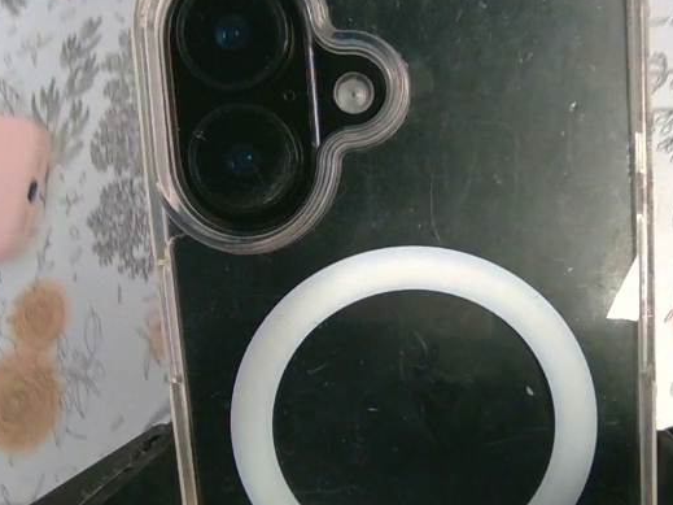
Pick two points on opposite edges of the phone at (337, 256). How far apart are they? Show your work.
True span ≈ 7.3 cm
Endpoints: (157, 259), (650, 251)
Apparent span = √((650 − 157)² + (259 − 251)²) = 493 px
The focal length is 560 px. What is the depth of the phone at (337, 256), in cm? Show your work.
Distance from the camera = focal length × true span / apparent span = 560 × 7.3 / 493 = 8.3 cm
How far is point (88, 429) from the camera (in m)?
0.261
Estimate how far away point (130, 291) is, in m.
0.272
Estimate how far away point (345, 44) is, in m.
0.081
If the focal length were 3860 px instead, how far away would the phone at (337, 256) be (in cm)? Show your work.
Distance from the camera = focal length × true span / apparent span = 3860 × 7.3 / 493 = 57.2 cm
